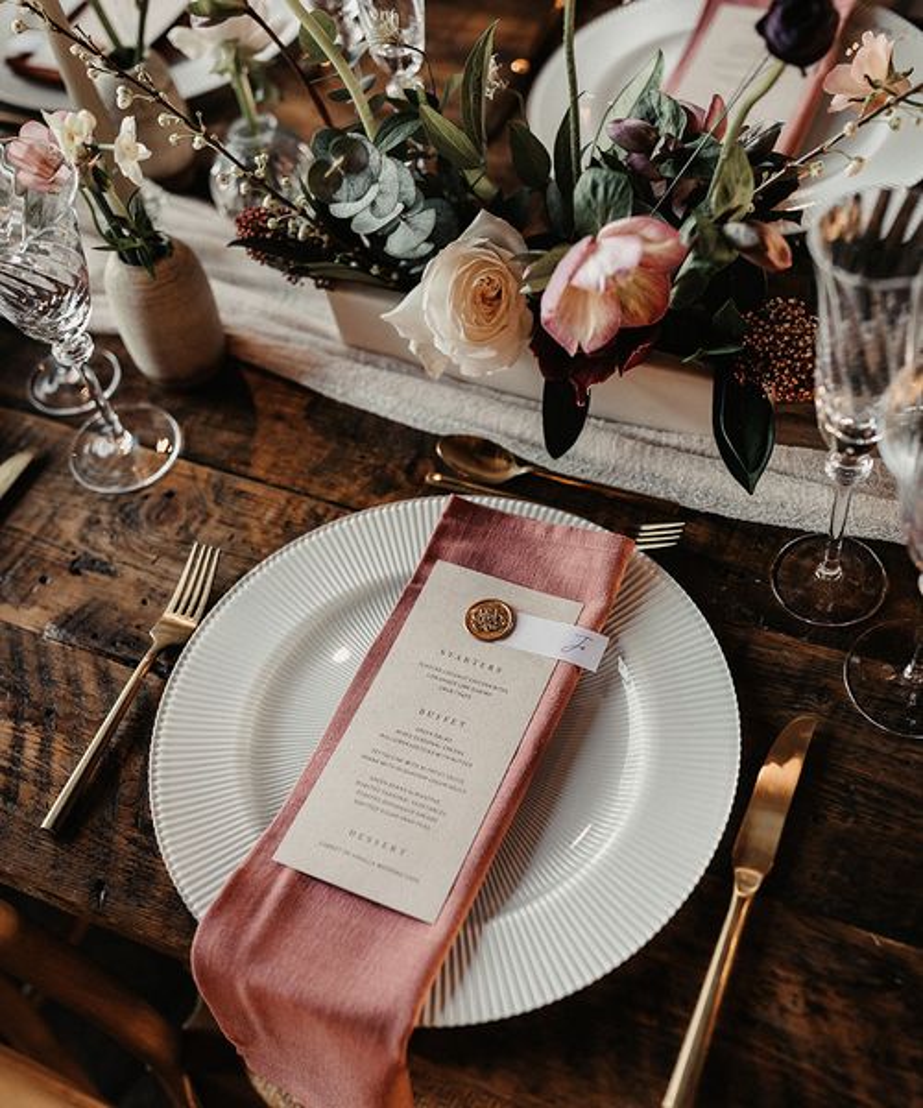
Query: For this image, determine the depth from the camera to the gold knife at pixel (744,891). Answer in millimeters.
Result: That's 790 millimeters.
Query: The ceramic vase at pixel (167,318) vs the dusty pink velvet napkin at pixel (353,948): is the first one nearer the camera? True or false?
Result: false
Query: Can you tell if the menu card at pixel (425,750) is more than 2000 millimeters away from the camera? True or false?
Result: false
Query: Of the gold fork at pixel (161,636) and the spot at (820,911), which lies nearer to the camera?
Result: That's the spot at (820,911).
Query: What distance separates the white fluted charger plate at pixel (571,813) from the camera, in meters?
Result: 0.817 meters or so.
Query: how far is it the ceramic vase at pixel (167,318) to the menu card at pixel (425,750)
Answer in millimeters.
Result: Around 326 millimeters, point to point.
